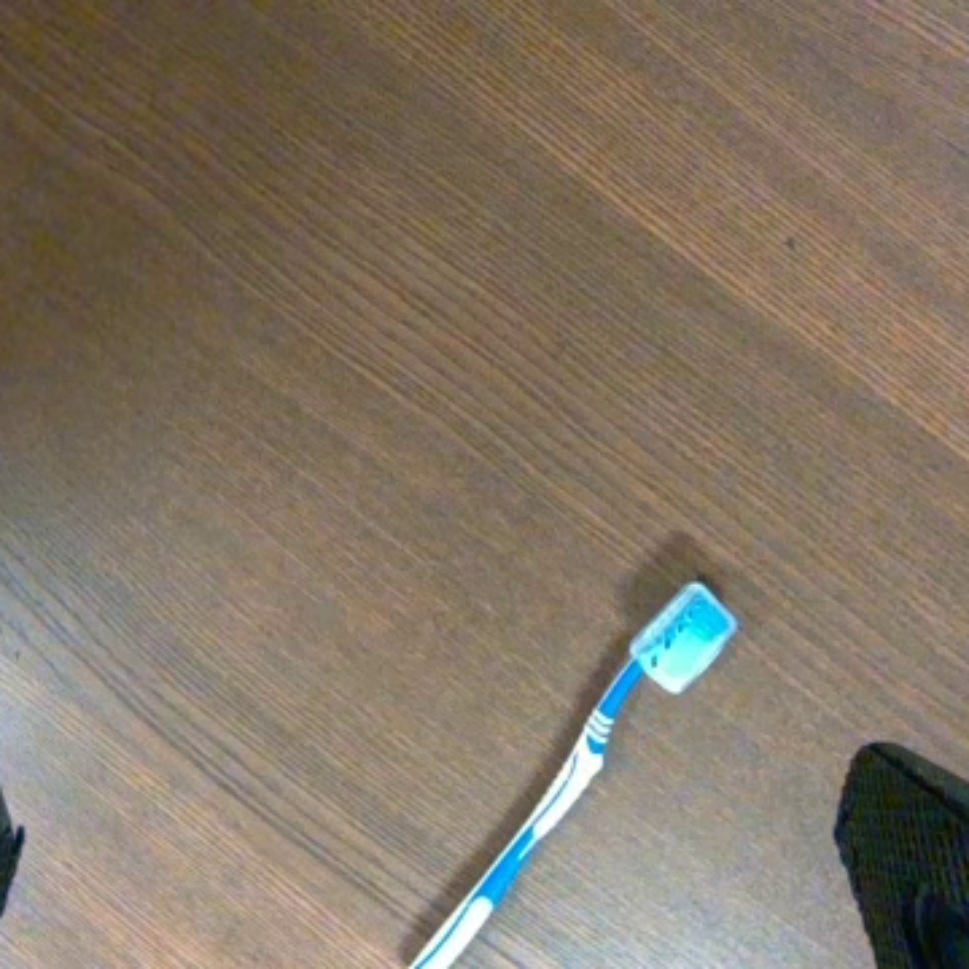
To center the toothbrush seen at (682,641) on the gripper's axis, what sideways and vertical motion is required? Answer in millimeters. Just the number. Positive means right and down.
(+89, +116)

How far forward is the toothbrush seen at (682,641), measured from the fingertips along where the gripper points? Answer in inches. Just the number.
7.4

